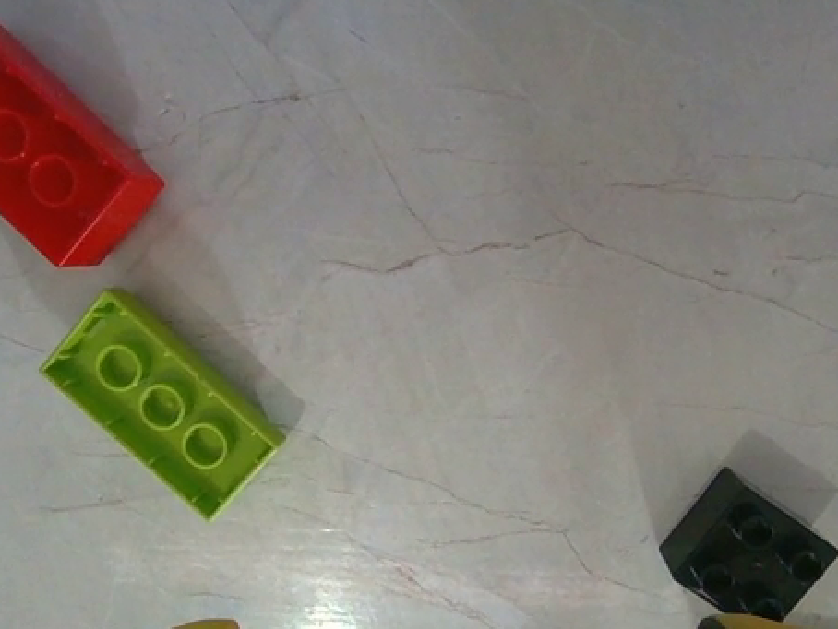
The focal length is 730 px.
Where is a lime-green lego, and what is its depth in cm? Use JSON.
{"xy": [124, 367], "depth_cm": 20.4}
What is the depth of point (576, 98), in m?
0.191
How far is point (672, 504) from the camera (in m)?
0.209
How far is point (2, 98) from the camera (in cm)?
18.1
